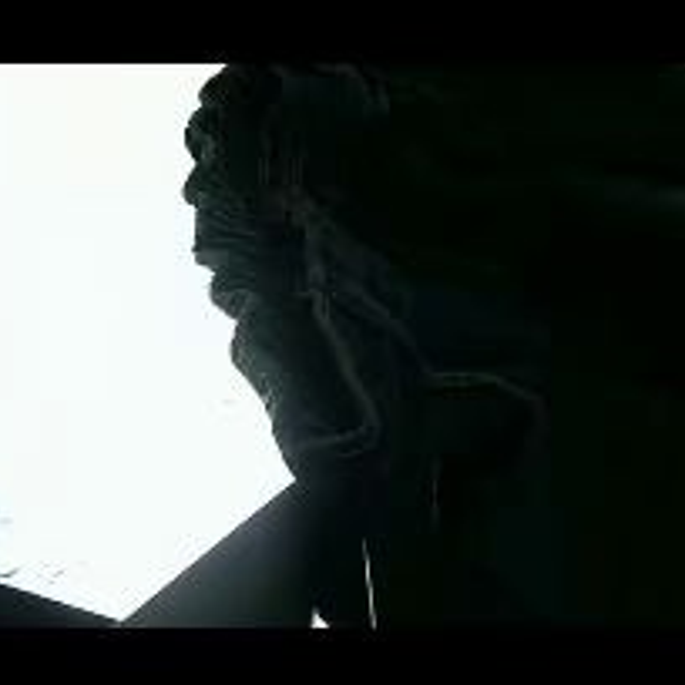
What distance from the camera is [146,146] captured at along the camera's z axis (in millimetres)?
376

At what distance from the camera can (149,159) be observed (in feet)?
1.234

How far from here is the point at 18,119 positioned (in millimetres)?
357

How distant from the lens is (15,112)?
0.357m

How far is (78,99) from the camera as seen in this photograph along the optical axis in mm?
368

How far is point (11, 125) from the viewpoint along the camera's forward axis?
0.356 meters
